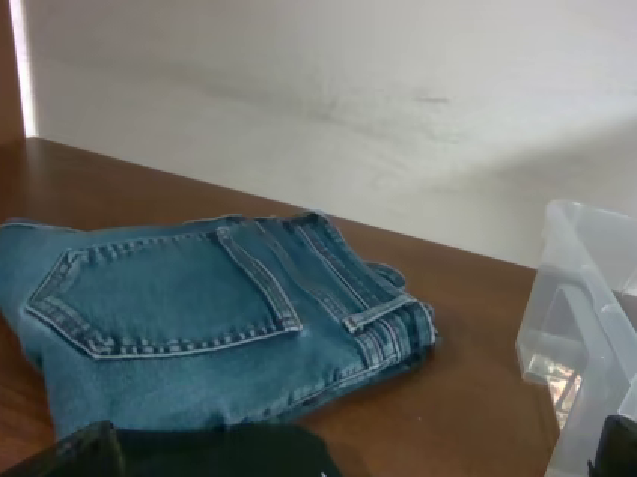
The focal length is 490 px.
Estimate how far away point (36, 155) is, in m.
0.625
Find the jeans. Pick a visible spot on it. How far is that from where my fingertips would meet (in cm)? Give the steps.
Where the fingertips would meet: pixel (360, 445), depth ≈ 9.5 cm
Jeans: pixel (201, 324), depth ≈ 31.1 cm
Ahead = object depth - fingertip depth = 31.1 - 9.5 = 21.6 cm
Right of the fingertips ≈ -10.3 cm
Down from the fingertips ≈ -0.1 cm
Straight-line distance = √(ahead² + right² + down²) = √(21.6² + (-10.3)² + (-0.1)²) = 23.9 cm
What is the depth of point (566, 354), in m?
0.372
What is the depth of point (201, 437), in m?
0.264
